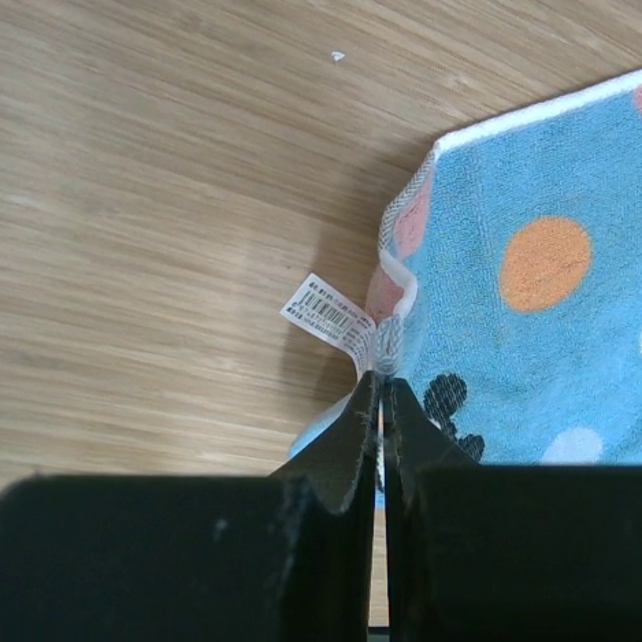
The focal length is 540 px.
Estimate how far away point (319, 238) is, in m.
0.209
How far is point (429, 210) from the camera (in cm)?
21.0
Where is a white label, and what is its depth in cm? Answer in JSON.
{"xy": [318, 307], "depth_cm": 22.3}
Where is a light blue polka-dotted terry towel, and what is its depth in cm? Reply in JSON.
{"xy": [604, 273], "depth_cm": 24.5}
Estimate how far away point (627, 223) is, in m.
0.235
